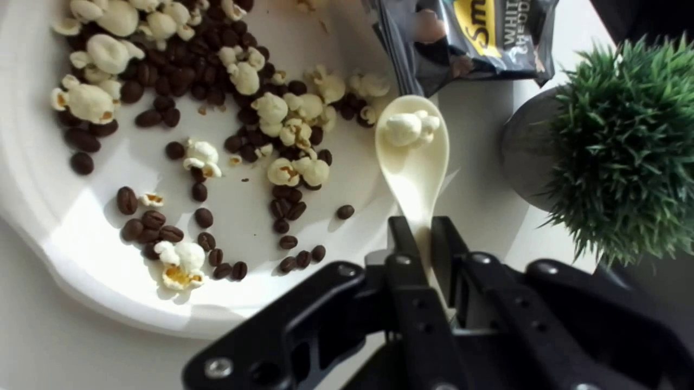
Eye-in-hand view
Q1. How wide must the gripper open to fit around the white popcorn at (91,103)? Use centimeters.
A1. 1.5 centimetres.

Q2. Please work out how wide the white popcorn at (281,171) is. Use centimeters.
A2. 1.6 centimetres.

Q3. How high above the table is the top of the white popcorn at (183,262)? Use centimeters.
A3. 1.8 centimetres.

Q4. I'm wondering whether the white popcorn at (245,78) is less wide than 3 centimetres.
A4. Yep.

